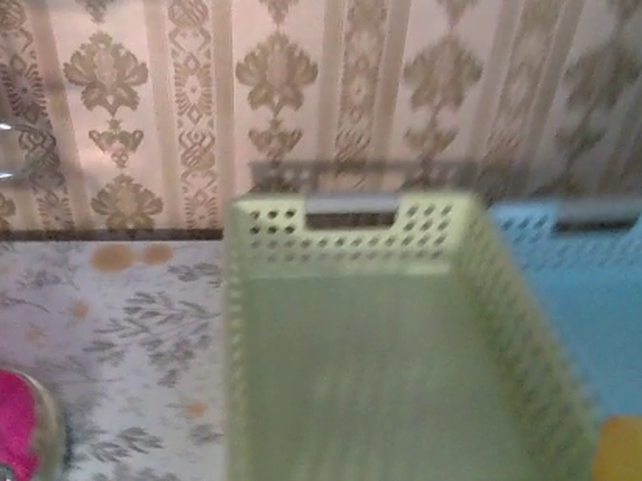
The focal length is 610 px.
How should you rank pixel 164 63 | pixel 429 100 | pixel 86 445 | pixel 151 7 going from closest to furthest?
pixel 86 445, pixel 151 7, pixel 164 63, pixel 429 100

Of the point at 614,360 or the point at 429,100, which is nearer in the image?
the point at 614,360

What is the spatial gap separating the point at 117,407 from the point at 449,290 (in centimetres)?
29.1

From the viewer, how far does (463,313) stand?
0.516 metres

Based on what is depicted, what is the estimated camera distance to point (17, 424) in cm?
39.3

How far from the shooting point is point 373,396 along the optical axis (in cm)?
45.2

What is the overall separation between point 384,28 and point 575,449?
0.334 metres

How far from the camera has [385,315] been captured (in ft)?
1.686

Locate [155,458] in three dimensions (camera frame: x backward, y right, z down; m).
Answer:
(-0.403, -0.112, 0.147)

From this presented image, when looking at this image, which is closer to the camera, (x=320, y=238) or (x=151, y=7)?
(x=151, y=7)

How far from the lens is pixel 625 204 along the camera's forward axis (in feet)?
1.726

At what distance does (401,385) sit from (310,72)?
10.36 inches

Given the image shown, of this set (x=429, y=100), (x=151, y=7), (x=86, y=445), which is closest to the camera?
(x=86, y=445)

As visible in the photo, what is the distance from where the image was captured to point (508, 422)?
1.438ft

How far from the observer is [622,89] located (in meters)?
0.551

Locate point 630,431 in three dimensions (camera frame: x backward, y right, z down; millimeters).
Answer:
(-88, 43, 27)

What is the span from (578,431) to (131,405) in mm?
295

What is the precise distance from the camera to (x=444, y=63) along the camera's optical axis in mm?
517

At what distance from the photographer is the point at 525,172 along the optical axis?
23.55 inches

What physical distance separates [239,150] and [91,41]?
155 mm

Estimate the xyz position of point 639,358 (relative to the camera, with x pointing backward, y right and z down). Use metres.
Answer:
(-0.500, 0.253, 0.094)

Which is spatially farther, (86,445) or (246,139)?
(246,139)

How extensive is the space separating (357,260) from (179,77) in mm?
220
